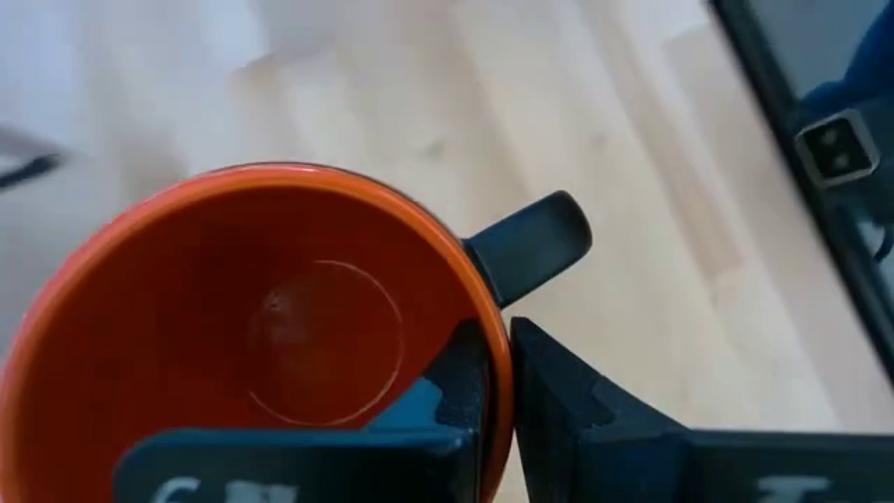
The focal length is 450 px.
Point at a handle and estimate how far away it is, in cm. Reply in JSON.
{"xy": [528, 246], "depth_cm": 12.0}
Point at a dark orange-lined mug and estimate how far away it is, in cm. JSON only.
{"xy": [256, 308], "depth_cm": 13.7}
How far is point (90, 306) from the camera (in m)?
0.090
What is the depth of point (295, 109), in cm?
34.5
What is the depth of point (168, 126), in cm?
34.5
